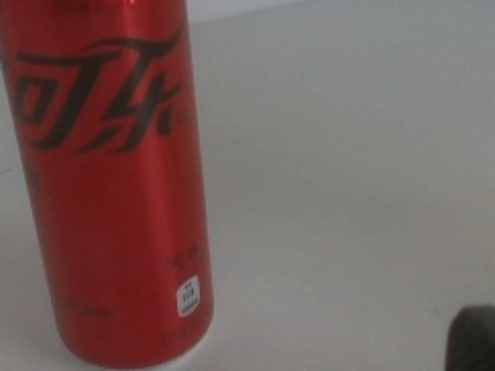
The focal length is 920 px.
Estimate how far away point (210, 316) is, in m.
0.322
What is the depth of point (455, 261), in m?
0.347
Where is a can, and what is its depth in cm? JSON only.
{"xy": [111, 151], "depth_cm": 25.8}
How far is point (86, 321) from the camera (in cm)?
29.9
